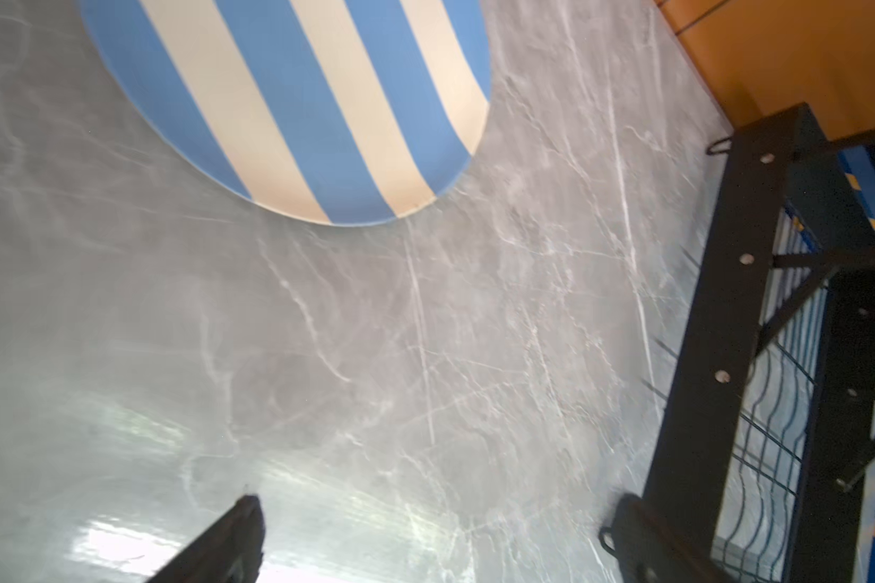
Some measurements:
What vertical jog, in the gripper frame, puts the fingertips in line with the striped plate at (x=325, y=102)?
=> Up 9.6 cm
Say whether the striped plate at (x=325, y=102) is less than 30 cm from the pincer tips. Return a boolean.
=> True
